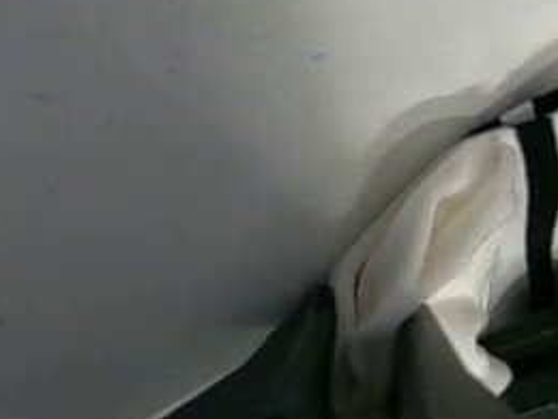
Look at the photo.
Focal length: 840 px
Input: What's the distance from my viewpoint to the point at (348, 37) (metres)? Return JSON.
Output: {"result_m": 0.119}
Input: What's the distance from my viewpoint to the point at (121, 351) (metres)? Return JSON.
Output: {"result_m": 0.129}
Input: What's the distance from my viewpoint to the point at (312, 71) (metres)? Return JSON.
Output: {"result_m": 0.119}
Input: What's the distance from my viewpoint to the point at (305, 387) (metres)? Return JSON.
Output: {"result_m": 0.109}
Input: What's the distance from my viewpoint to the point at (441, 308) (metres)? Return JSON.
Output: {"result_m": 0.147}
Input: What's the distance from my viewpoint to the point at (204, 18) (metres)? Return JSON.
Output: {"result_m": 0.103}
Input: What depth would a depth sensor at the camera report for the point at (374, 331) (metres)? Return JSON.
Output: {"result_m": 0.141}
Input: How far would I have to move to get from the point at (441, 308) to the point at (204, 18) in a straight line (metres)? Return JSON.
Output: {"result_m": 0.071}
